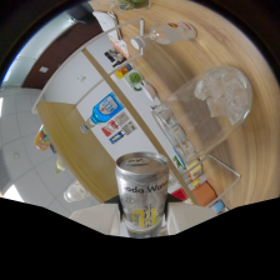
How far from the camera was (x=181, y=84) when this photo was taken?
0.846ft

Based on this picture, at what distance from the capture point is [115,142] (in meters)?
2.08

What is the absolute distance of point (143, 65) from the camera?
15.95 inches

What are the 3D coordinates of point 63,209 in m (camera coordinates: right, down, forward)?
(-1.148, 1.025, 1.049)

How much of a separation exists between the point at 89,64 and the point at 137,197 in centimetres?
260.7

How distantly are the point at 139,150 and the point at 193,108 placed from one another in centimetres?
205.1

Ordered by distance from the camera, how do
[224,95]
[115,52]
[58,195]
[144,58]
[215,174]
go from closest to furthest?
[224,95]
[144,58]
[215,174]
[115,52]
[58,195]

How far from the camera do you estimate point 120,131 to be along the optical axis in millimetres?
2032

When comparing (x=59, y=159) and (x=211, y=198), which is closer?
(x=59, y=159)

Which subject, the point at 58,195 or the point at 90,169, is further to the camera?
the point at 58,195

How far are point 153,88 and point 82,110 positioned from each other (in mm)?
1911

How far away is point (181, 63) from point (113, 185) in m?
0.35

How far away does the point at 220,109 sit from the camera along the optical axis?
6.6 cm

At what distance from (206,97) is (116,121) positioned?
2009 millimetres

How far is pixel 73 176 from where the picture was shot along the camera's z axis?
1742mm

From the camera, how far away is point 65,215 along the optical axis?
99.8 cm

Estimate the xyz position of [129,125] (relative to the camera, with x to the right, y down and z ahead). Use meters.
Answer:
(-0.198, -0.281, 2.005)

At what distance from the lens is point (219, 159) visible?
12.20 inches

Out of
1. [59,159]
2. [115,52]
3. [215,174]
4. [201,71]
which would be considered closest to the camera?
[201,71]

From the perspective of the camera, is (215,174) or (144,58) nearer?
(144,58)

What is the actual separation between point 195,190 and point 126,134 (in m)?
1.60

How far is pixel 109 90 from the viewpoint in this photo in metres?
1.86

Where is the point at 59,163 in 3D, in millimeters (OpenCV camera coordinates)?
(-198, 55, 210)
